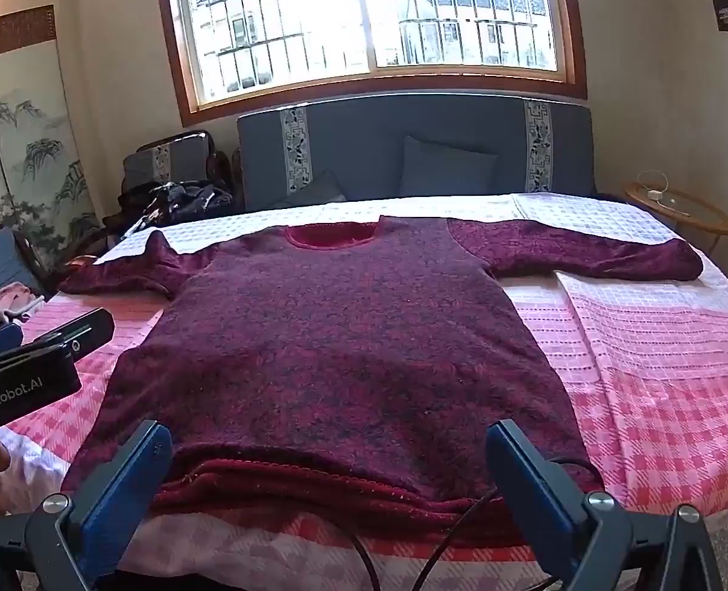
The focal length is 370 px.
### Guess how far the surface at (313, 154) is from the lens.
About 145.1cm.

### Check the photo: how much farther is the sweater @ (330, 346) than the surface at (481, 544)?
About 14.1cm.

### Need depth of the surface at (140, 88) from the camera.
About 145.5cm.

### How do the surface at (193, 107) and the surface at (182, 264) compare, which is closer to the camera?
The surface at (182, 264).

### The surface at (289, 514) is how far from the camera?
About 20.2cm.

### How far into the scene is the surface at (386, 4), counting from the camera?
About 135.0cm.

